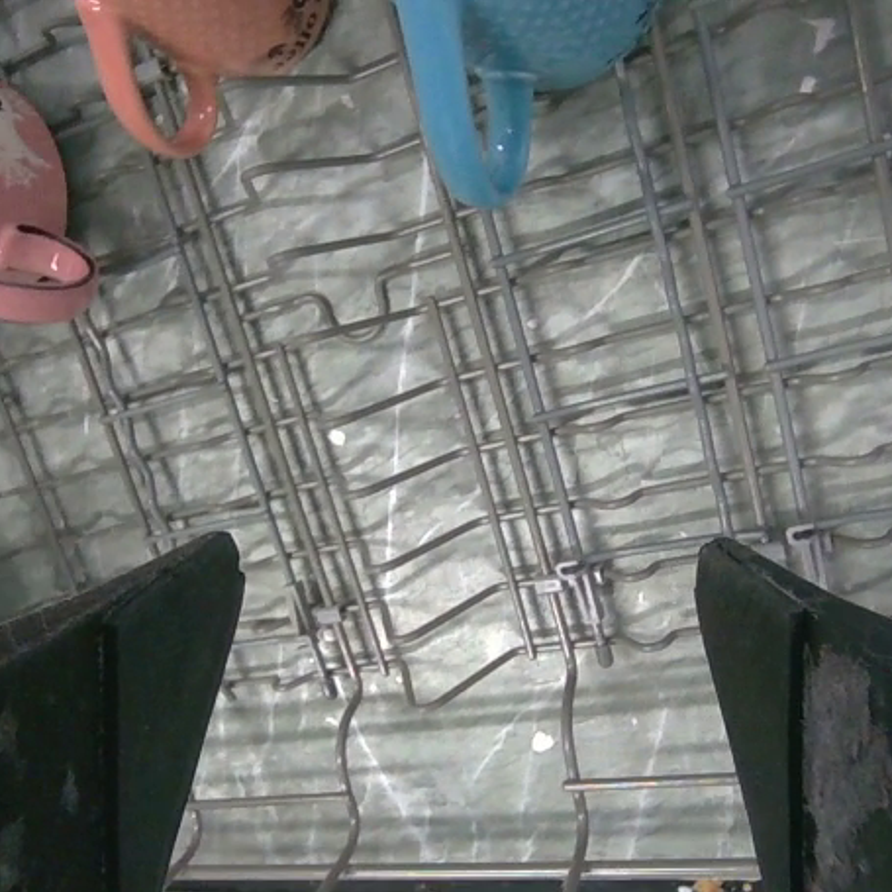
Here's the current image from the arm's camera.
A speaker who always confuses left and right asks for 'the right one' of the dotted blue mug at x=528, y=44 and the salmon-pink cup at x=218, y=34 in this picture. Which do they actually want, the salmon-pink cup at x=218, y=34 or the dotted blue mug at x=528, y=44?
The salmon-pink cup.
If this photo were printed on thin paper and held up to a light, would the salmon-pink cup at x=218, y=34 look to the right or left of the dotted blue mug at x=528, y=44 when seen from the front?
Left.
